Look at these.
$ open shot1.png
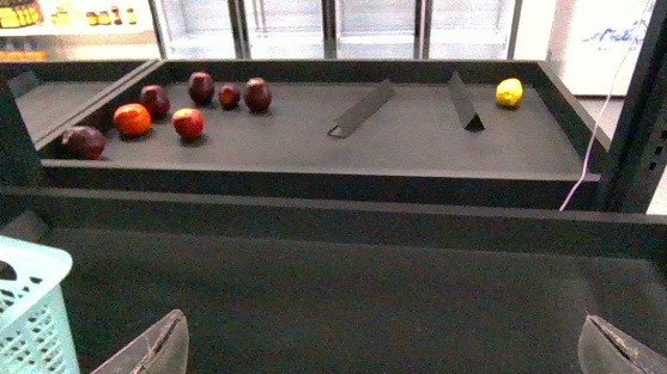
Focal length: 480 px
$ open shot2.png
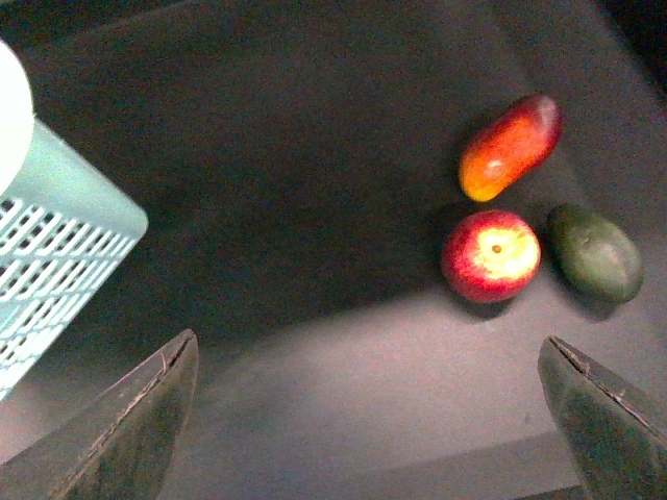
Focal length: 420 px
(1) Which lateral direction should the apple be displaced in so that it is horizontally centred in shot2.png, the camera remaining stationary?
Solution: left
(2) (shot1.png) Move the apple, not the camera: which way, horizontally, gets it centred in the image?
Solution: right
